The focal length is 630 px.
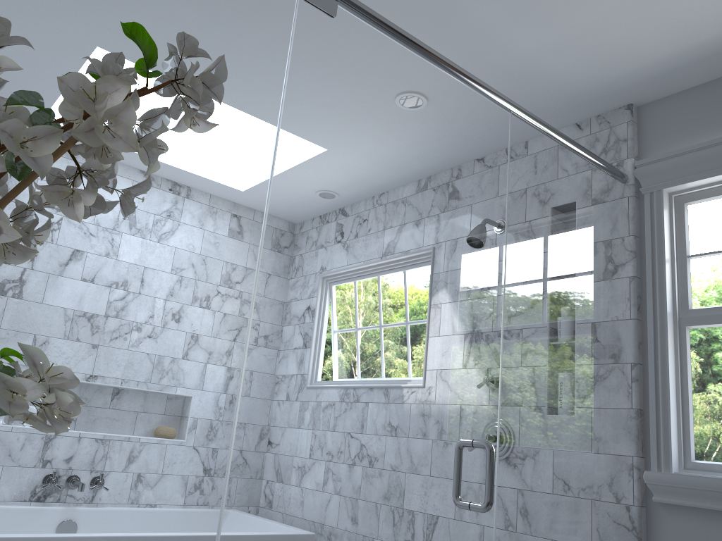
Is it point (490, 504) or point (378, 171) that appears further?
point (378, 171)

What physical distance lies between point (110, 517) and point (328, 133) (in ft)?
11.9

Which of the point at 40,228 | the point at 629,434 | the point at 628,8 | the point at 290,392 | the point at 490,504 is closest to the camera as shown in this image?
the point at 40,228

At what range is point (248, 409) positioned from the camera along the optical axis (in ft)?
17.4

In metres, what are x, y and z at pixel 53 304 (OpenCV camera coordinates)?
(-2.51, 0.28, 5.12)

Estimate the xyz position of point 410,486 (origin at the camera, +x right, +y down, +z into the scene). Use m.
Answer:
(0.34, 1.50, 4.35)

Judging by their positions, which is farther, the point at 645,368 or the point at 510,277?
the point at 510,277

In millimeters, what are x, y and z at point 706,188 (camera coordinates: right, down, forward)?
(1254, -299, 2273)

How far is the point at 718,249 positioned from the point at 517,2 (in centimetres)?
1443

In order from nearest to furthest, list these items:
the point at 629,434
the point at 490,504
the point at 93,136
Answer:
the point at 93,136 → the point at 490,504 → the point at 629,434

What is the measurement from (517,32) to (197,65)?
1.67 metres

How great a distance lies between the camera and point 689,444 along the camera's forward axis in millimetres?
2112

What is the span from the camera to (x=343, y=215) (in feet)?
20.6

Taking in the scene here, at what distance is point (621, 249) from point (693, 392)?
30.5 ft

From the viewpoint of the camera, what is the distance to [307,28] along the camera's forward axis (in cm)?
551

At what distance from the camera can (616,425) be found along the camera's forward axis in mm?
4771

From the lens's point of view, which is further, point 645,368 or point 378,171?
point 378,171

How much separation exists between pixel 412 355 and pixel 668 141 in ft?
10.4

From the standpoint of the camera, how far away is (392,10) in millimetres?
2126

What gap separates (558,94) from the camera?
2514mm

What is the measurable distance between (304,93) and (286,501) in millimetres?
3479

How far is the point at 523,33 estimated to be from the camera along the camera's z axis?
2.17 meters

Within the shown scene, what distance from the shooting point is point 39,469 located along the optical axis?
4.47 m
